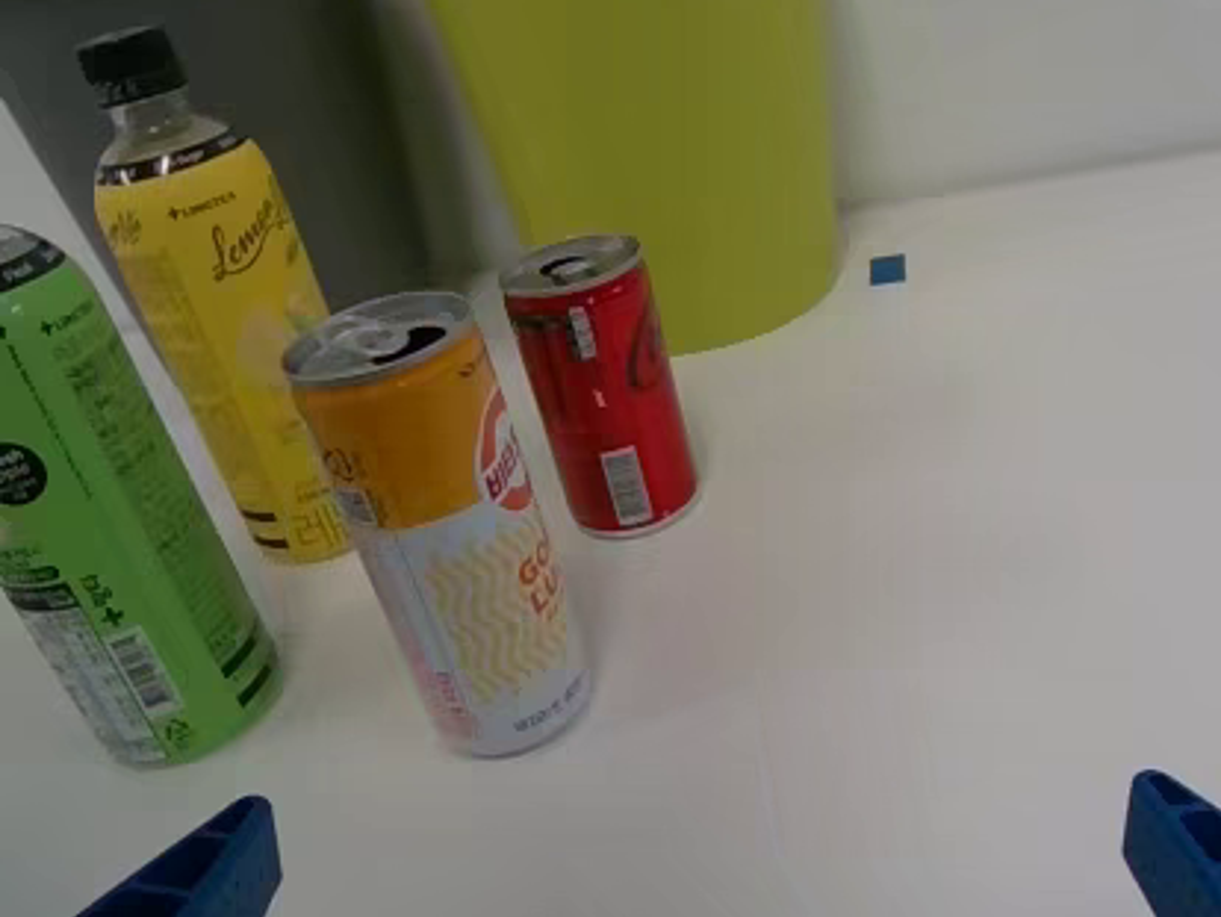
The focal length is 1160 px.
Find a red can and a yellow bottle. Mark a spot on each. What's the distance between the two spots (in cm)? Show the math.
Red can: at (591, 346), depth ≈ 40.0 cm
Yellow bottle: at (204, 234), depth ≈ 40.6 cm
Offset in the image plane ≈ 14.3 cm
Depth offset = 40.6 - 40.0 = 0.6 cm
Straight-line distance = sqrt(offset in the image plane^2 + depth offset^2) = sqrt(14.3^2 + 0.6^2) = 14.3 cm
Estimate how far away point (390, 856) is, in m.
0.329
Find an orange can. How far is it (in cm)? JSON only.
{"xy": [411, 426], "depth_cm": 29.4}
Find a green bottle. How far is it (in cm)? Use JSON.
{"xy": [104, 544], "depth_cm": 34.0}
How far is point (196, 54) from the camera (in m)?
0.509
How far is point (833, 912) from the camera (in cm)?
28.3
